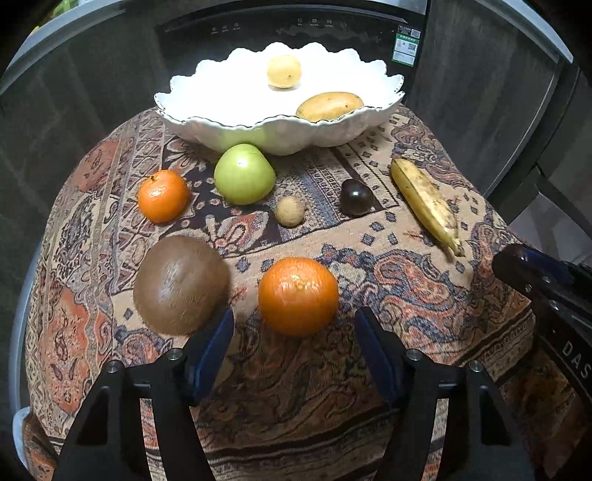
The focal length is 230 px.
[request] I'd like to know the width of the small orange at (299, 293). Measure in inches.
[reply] 1.7
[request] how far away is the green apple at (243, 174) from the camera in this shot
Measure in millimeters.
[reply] 154
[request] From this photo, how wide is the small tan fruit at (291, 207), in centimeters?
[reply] 2.1
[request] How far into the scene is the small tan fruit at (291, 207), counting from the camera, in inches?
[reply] 6.3
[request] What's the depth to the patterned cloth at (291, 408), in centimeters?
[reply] 11.1
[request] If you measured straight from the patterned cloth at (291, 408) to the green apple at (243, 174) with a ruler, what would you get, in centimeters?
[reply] 15.8
